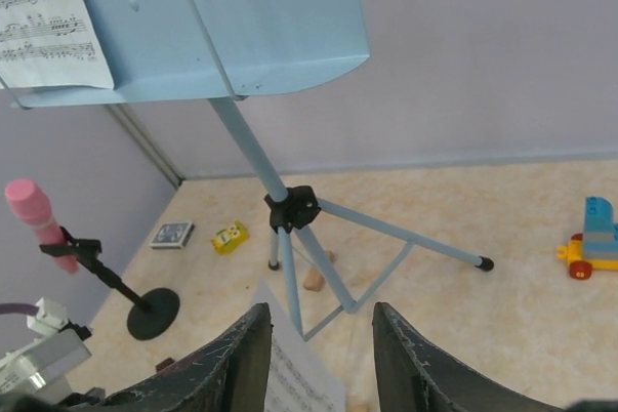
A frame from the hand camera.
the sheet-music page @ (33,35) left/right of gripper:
left
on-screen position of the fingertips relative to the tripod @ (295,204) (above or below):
below
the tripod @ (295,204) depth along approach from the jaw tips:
10.5 in
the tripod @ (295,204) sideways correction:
1.4 in to the left
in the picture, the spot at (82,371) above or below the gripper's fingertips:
below
